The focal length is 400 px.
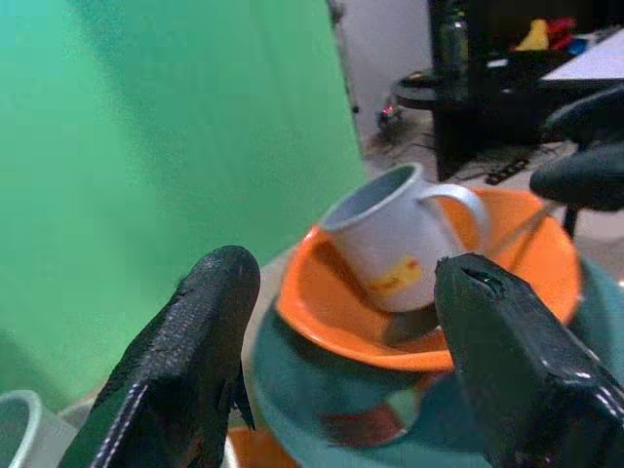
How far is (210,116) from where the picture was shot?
12.79 inches

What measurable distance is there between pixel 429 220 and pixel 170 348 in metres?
0.209

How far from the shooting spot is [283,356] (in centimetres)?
26.8

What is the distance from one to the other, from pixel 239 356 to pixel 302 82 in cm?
33.5

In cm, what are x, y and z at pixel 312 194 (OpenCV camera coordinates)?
(-0.7, -4.3, 42.1)

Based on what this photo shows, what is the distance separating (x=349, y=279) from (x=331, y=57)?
0.737ft

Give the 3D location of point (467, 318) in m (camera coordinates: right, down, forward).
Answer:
(0.030, 0.017, 0.082)

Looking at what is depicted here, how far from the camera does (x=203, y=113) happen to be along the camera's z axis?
1.052 feet

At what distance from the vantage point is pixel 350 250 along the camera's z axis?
25.7 cm

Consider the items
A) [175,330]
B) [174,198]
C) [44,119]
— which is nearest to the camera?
[175,330]

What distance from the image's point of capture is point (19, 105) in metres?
0.244

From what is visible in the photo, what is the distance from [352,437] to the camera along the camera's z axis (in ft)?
0.730

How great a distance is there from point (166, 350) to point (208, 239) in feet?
0.986

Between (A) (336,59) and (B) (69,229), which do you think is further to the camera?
(A) (336,59)

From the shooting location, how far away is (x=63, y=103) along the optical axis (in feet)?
0.848

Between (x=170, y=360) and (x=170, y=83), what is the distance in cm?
28.7

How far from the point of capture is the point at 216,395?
0.070 meters

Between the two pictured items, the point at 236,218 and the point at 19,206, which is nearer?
the point at 19,206

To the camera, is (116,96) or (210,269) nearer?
(210,269)

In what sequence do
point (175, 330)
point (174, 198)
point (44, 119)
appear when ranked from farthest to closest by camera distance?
point (174, 198) → point (44, 119) → point (175, 330)

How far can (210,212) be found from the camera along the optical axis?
0.347 m

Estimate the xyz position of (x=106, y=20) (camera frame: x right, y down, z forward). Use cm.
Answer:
(-14.1, -14.2, 26.2)

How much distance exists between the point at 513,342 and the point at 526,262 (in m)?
0.219
